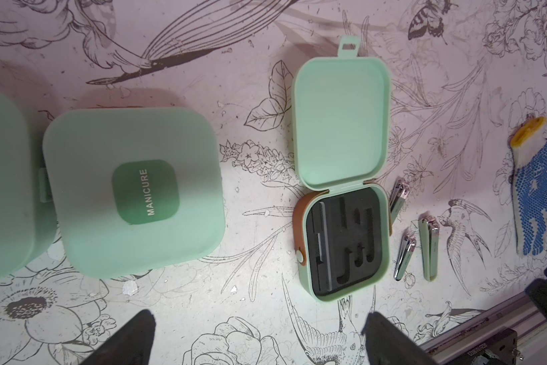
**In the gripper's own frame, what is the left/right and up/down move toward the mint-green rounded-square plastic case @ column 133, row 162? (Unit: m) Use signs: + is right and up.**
-0.087, 0.039

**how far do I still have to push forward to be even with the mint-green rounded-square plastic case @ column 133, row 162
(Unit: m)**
0.084

